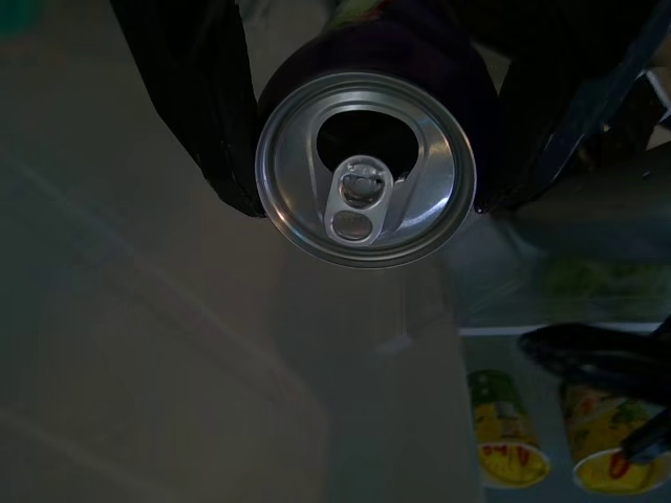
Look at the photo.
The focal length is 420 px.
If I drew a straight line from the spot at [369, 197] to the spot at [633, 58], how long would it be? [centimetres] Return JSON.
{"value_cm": 5.1}
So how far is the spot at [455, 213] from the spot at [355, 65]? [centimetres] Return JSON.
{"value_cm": 4.0}
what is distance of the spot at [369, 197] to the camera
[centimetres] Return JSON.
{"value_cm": 9.1}
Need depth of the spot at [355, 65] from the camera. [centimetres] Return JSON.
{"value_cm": 7.6}
